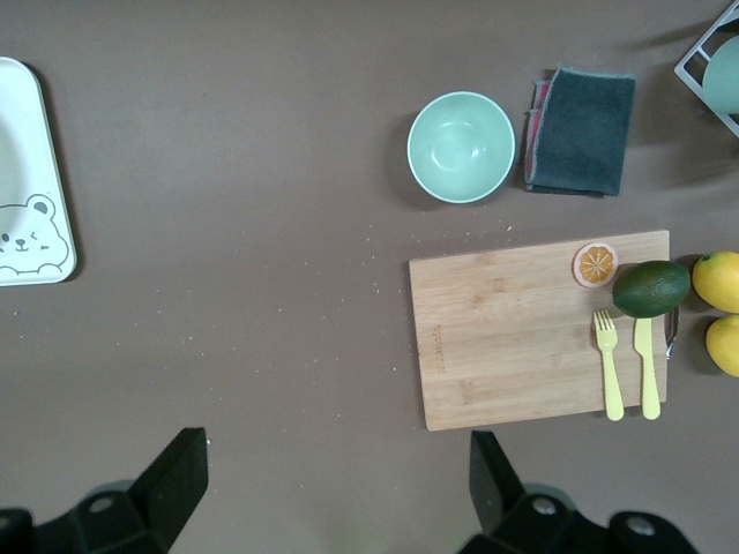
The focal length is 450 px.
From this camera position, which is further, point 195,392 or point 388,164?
point 195,392

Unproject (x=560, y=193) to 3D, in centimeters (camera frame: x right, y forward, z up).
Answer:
(23.5, 55.6, 10.7)

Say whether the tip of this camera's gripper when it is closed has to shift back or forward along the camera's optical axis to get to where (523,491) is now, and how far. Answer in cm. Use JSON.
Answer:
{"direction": "back", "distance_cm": 4.8}

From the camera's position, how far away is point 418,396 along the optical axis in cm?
61.5

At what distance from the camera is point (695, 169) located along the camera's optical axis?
0.551m

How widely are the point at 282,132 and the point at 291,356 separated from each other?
11.40 inches

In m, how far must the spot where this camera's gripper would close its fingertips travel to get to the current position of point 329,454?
0.510

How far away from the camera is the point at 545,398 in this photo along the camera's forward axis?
600mm

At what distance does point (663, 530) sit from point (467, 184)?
0.469 m

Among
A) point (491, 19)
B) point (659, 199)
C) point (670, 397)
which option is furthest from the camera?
point (670, 397)

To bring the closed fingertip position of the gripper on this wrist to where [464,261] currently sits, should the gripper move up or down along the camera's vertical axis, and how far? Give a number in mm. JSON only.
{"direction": "up", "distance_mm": 82}

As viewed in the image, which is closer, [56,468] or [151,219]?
[151,219]

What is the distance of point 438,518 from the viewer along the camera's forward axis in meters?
0.656

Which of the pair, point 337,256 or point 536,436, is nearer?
point 337,256

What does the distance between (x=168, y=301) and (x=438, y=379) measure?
372mm

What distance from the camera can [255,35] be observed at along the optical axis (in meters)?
0.521

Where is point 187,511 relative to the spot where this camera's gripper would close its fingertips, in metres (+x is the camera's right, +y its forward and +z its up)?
(-0.046, -0.028, -0.012)

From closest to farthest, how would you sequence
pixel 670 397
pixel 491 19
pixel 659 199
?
pixel 491 19 < pixel 659 199 < pixel 670 397

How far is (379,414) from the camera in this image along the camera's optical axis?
0.621m

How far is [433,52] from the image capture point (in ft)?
1.722

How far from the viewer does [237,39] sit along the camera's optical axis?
522mm

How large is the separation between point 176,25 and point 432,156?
33.7 centimetres

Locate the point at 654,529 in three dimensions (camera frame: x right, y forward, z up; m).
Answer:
(0.059, 0.093, -0.053)

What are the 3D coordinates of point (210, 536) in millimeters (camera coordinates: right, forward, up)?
(-242, 663, -386)

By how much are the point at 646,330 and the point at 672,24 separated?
36.9cm

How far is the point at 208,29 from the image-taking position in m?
0.520

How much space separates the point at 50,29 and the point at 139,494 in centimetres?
62.2
